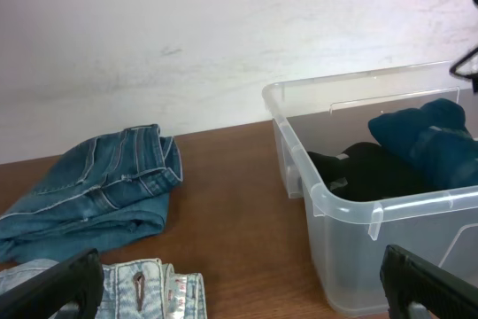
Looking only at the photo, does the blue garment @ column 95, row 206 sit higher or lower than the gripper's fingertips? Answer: higher
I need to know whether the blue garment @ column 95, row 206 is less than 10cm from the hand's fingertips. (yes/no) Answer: no
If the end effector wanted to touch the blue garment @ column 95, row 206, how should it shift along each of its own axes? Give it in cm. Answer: 17.8 to the left / 12.8 down / 21.1 forward
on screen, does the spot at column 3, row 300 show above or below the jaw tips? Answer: below
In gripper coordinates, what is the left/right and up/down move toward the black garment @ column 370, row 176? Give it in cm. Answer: 13.7 to the right / 8.0 down
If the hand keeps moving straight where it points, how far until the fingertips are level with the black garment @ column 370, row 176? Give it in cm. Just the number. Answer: 20.0
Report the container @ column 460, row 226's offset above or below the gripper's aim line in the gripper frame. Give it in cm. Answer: 5.0 down
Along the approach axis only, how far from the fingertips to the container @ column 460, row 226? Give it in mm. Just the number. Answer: 80
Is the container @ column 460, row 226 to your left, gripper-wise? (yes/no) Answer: no
